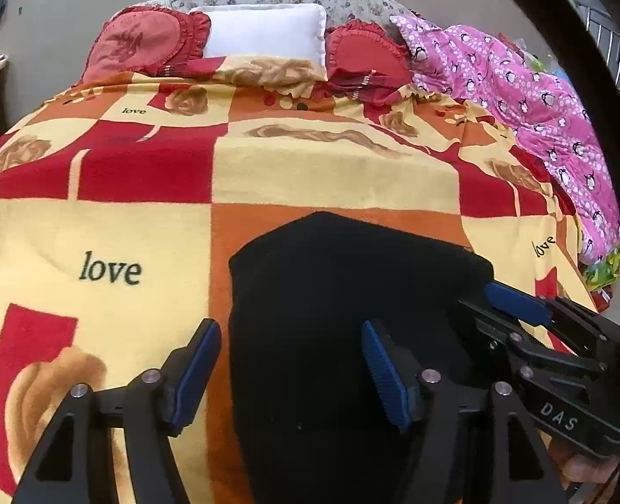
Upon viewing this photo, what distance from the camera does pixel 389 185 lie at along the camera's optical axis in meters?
0.225

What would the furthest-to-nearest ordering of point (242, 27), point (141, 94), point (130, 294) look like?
point (242, 27) > point (141, 94) > point (130, 294)

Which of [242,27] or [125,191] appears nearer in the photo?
[125,191]

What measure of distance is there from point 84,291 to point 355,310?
0.581 ft

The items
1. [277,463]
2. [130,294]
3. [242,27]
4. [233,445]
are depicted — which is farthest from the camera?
[242,27]

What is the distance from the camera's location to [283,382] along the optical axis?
3.97 inches

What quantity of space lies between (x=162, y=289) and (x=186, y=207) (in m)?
0.063

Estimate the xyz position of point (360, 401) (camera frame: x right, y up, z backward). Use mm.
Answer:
(23, -65, -102)

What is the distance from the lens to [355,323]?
0.117 meters

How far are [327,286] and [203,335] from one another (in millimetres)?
58

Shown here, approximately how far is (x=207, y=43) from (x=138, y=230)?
61.7 centimetres

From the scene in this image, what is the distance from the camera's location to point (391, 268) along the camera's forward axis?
0.438 feet

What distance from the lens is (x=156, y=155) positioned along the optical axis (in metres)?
0.173

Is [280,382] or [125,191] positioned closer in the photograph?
[280,382]

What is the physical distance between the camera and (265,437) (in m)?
0.091

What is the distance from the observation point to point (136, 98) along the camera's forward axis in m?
0.425

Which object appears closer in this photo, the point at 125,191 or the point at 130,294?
the point at 130,294

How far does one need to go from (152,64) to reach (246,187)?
23.88 inches

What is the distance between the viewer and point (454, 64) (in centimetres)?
70.1

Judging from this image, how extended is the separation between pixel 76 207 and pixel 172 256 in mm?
103

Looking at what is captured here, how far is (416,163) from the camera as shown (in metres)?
0.237

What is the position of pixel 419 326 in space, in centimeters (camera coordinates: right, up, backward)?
(5.9, -3.9, -13.0)

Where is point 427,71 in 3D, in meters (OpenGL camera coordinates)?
(0.408, 0.602, -0.690)
